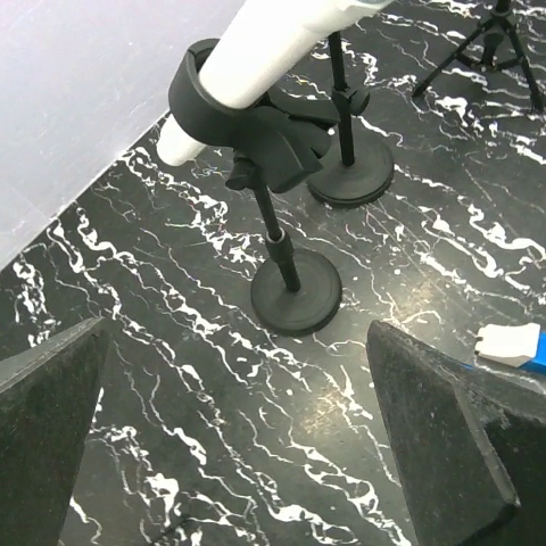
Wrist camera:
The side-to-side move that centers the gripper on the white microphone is 1.3 cm right.
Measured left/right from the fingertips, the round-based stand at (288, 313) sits 5.5 cm right.
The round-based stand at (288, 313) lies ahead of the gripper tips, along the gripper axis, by 22.4 cm.
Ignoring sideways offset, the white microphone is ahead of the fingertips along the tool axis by 11.6 cm.
